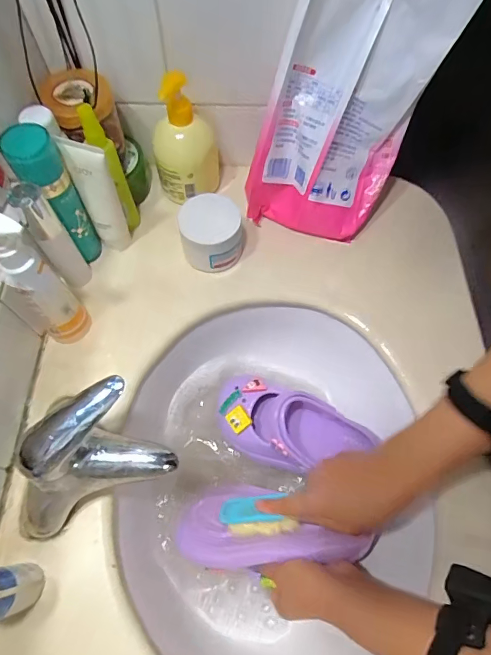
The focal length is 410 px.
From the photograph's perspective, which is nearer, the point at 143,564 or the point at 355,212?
the point at 143,564

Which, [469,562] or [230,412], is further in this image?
[230,412]

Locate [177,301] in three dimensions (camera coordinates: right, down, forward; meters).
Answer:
(-0.089, -0.034, 0.528)

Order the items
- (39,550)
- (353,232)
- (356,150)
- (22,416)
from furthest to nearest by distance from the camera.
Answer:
(353,232)
(356,150)
(22,416)
(39,550)

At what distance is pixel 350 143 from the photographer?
0.501 meters

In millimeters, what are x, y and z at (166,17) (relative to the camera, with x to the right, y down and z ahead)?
(-85, -333, 439)

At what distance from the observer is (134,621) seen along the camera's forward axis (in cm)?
37.6

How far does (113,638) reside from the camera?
365 mm

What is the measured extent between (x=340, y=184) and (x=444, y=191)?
73.9 centimetres

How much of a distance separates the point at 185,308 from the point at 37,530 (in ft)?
0.946

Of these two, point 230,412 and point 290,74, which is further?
point 230,412

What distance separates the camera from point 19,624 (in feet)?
1.181

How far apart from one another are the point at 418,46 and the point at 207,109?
10.20 inches

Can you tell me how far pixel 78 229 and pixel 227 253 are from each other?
179 mm

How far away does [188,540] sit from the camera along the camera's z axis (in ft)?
1.548

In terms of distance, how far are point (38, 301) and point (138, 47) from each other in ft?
1.021

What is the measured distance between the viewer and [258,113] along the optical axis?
1.786ft

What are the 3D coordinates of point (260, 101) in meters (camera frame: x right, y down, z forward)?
(0.019, -0.291, 0.526)

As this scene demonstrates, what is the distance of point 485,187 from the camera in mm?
1077

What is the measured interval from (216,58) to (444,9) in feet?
0.791

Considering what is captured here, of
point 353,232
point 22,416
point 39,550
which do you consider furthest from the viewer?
point 353,232

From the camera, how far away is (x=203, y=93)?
1.703 feet

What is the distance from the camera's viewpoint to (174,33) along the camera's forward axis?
45.5 centimetres
